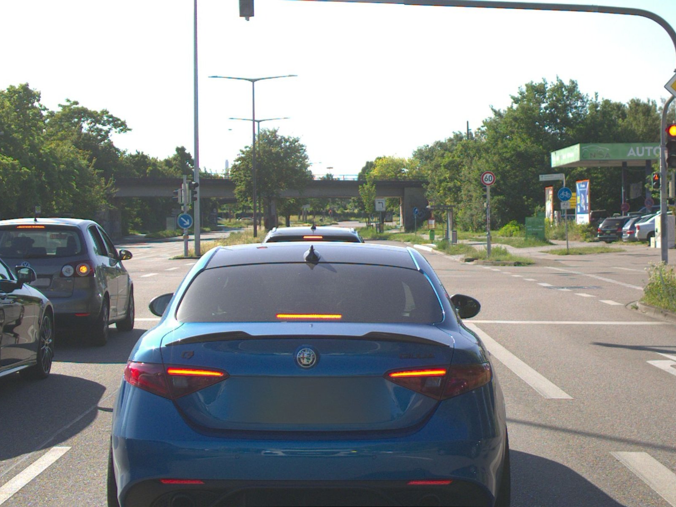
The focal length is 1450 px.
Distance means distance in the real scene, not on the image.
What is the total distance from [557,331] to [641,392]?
7278 mm

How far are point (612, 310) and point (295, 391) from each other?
1992cm

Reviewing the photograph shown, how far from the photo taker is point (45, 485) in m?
8.41

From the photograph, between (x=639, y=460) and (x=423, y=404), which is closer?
(x=423, y=404)

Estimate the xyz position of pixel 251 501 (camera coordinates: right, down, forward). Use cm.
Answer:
(-36, 102, 603)

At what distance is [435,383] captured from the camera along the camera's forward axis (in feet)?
20.4

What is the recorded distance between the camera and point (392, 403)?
243 inches

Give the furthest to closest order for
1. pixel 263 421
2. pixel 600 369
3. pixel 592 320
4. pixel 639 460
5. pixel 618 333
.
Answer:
1. pixel 592 320
2. pixel 618 333
3. pixel 600 369
4. pixel 639 460
5. pixel 263 421

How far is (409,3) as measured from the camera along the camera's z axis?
85.7 ft

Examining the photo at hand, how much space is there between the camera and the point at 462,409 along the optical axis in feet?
20.3

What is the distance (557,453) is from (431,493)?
3.77 metres

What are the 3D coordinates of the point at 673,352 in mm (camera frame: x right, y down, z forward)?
(4124, 1216, 17763)

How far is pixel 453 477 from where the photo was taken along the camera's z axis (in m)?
6.11

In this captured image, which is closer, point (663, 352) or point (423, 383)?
point (423, 383)

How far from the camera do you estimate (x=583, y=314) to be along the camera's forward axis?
24256 mm

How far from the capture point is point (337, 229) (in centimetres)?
1785

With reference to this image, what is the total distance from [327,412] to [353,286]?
80cm

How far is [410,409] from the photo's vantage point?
20.3ft

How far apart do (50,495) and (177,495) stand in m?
2.28

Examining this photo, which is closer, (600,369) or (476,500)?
(476,500)

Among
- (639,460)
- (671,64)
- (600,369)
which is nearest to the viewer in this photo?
(639,460)

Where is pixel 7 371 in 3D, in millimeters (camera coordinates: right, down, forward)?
(-3135, 1115, 13789)

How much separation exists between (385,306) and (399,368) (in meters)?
0.49
